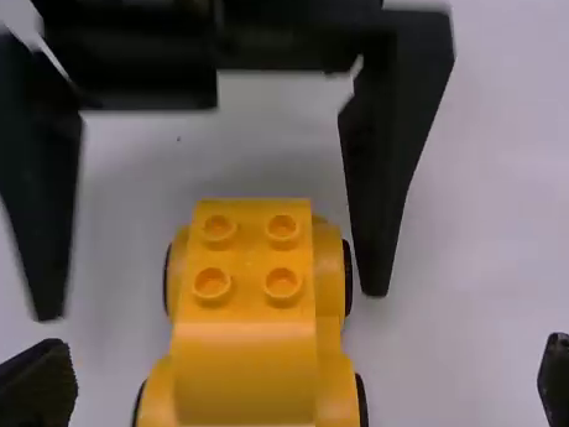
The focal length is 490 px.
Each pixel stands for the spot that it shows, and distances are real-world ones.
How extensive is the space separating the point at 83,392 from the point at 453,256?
14.2 cm

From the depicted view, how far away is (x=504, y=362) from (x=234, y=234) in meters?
0.105

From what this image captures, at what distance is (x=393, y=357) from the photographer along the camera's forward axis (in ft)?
0.546

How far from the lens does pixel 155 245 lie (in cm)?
19.9

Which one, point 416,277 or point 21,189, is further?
point 416,277

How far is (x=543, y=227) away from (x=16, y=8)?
35.6 cm

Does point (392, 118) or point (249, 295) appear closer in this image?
point (249, 295)

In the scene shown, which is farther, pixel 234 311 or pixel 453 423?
pixel 453 423

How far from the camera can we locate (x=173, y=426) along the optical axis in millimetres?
113

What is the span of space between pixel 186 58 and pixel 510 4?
0.926ft

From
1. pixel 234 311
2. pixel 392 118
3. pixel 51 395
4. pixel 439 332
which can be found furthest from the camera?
pixel 439 332

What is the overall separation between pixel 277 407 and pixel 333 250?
0.161 ft

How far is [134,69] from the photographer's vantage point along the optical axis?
0.164 metres

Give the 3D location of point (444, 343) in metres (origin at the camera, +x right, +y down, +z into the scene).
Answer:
(0.056, 0.045, 0.169)

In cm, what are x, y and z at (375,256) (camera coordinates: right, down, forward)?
(2.8, 1.3, 15.1)

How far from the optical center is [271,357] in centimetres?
10.9

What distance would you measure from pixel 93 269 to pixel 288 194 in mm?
85

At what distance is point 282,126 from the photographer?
0.808 feet

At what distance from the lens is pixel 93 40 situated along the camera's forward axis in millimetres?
145

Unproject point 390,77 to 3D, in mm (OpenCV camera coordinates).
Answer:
(31, -40, 140)

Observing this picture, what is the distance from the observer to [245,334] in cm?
11.1

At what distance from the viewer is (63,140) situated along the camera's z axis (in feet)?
0.513

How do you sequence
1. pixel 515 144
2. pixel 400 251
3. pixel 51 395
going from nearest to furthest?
pixel 51 395 → pixel 400 251 → pixel 515 144
